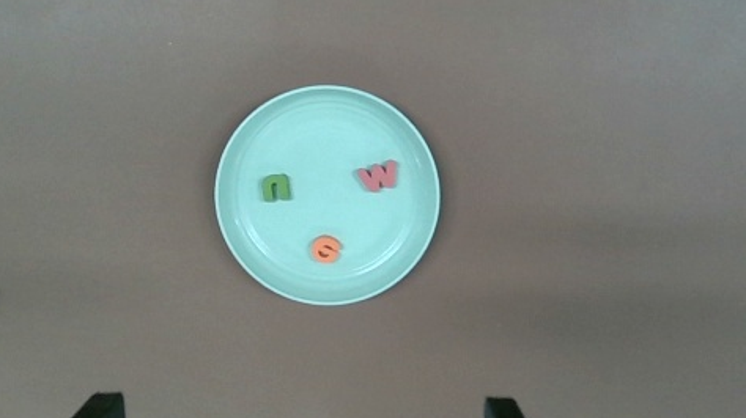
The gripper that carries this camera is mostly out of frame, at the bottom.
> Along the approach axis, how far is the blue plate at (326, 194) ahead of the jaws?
397 mm
